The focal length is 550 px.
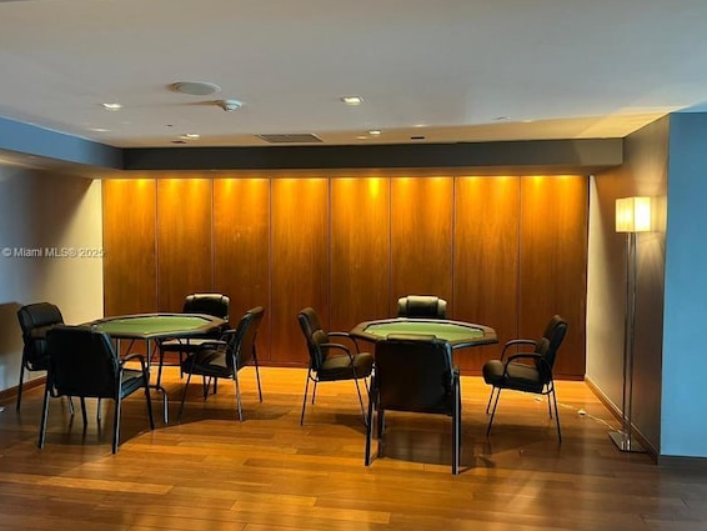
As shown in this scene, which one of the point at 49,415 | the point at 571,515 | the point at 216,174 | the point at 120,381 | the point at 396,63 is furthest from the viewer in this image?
the point at 216,174

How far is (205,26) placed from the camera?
7.58 feet

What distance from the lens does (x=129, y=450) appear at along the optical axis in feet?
14.4

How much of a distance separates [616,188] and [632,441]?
91.8 inches

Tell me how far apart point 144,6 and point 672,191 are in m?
3.72

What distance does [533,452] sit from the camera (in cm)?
441

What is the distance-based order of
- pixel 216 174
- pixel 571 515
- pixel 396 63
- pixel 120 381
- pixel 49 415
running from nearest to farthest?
pixel 396 63
pixel 571 515
pixel 120 381
pixel 49 415
pixel 216 174

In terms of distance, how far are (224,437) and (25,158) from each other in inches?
122

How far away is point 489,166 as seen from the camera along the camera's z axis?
5.57m

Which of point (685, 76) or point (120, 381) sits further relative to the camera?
point (120, 381)

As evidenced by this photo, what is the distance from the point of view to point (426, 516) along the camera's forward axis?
3.38 metres

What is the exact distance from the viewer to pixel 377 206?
6.83 metres

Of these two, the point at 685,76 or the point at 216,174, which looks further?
the point at 216,174

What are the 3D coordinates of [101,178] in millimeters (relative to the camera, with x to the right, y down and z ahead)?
(-3103, -1078, 6717)

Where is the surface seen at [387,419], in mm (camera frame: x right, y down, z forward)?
(319, 1435, 5209)

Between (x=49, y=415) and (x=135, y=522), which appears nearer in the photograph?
(x=135, y=522)

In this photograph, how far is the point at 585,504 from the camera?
11.8ft

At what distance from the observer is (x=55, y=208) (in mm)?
6316

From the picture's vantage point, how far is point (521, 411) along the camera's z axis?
5.45 metres

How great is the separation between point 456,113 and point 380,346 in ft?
5.97

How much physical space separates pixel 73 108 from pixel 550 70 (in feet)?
10.6

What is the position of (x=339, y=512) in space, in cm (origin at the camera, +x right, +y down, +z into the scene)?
(-9, 152, 343)

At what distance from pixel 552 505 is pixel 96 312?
235 inches
